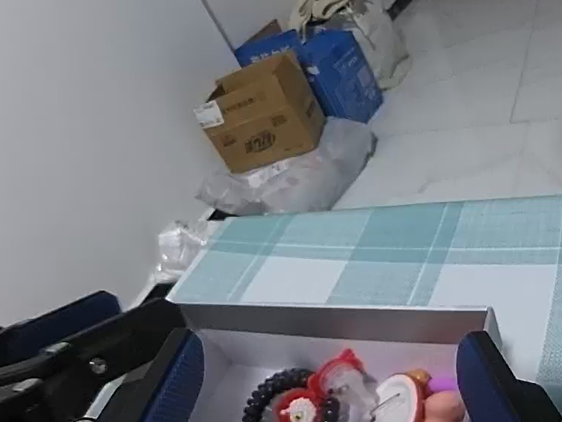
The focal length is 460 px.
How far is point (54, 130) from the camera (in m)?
0.882
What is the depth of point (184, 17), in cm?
115.9
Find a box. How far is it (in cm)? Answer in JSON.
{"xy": [264, 116], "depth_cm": 109.0}
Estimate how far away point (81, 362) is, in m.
0.114
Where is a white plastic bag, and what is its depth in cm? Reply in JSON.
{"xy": [301, 184], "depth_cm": 107.2}
